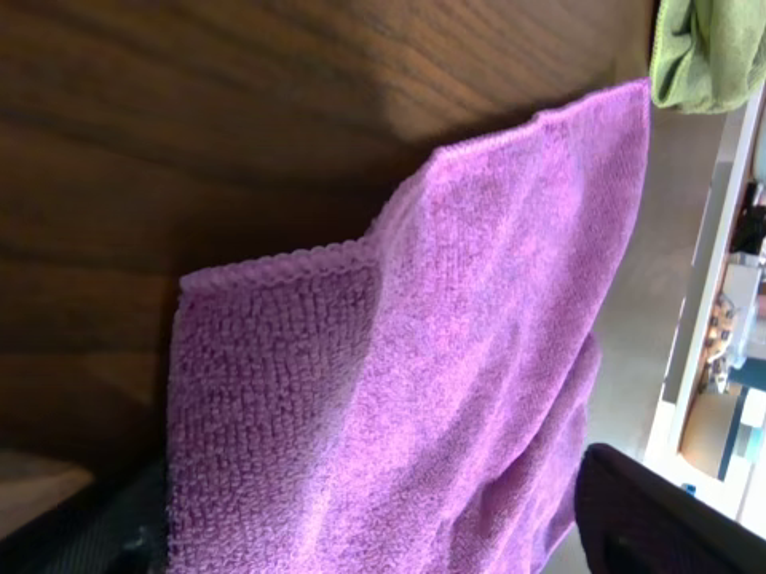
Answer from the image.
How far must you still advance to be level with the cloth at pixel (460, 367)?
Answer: The cloth at pixel (460, 367): 2.9in.
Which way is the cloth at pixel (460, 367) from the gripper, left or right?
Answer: Right, that's it.
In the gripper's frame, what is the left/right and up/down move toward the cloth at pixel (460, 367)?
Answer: Shift 1.2in to the right and 1.1in down.
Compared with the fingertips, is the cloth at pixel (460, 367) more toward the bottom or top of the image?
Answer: The cloth at pixel (460, 367) is nearer the top of the image than the fingertips.
